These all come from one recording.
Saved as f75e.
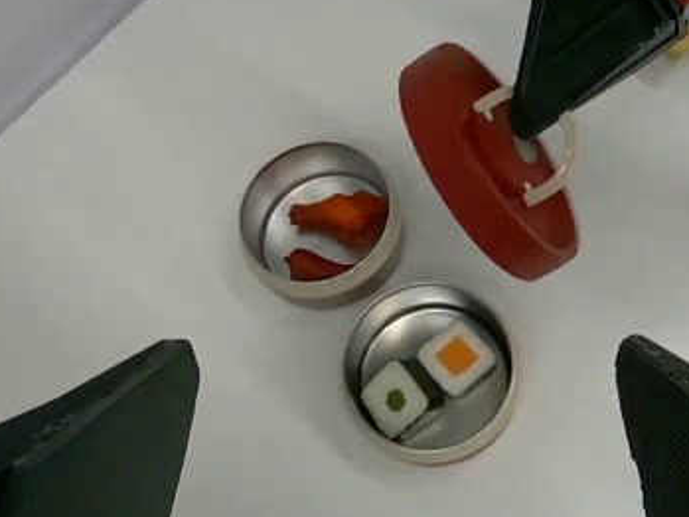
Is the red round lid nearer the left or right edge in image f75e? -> right
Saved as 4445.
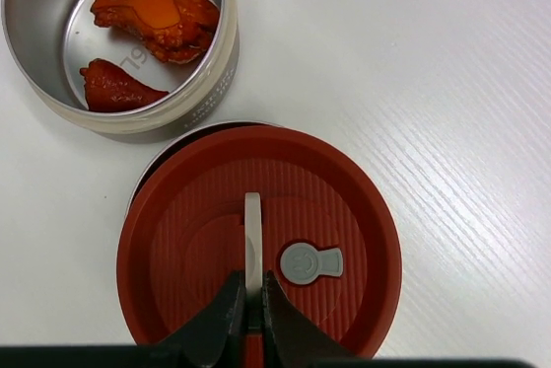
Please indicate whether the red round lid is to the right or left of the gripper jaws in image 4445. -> left
